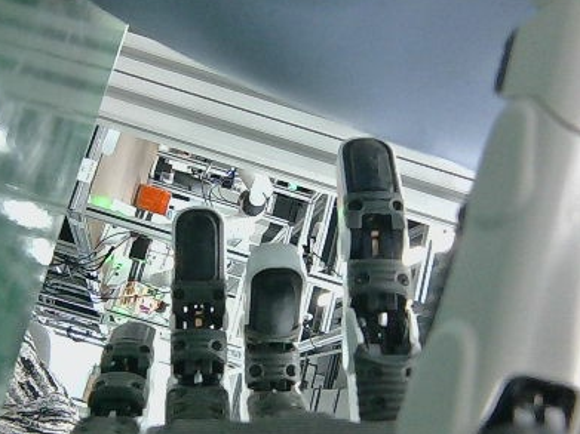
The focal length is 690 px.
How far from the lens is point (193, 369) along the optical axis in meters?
0.21

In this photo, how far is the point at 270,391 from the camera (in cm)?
22.7

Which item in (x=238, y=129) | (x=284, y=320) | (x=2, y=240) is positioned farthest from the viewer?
(x=238, y=129)

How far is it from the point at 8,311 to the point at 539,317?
0.475 feet

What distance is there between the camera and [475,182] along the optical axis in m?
0.09

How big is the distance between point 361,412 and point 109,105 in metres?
0.33

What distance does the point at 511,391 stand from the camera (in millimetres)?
75

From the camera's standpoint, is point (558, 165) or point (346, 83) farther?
point (346, 83)

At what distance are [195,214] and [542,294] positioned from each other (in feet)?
0.64

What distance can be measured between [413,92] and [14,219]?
0.10 m

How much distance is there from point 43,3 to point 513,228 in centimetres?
10.1

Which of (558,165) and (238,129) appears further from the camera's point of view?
(238,129)

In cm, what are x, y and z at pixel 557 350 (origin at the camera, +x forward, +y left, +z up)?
(7.6, -2.8, -1.4)

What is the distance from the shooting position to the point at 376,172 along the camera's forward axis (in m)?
0.23

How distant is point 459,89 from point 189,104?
320 millimetres

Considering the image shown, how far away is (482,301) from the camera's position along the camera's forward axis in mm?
78

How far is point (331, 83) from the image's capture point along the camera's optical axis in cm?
16.9

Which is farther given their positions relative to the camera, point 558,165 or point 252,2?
point 252,2

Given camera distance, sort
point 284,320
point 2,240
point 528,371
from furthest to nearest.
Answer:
point 284,320, point 2,240, point 528,371

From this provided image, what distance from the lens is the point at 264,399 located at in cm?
22.0

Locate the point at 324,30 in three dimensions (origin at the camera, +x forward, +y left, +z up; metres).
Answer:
(0.157, -0.007, 0.042)

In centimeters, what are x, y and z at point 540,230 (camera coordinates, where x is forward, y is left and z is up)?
(7.9, -2.7, -0.2)

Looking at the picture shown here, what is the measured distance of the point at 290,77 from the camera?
0.17 meters
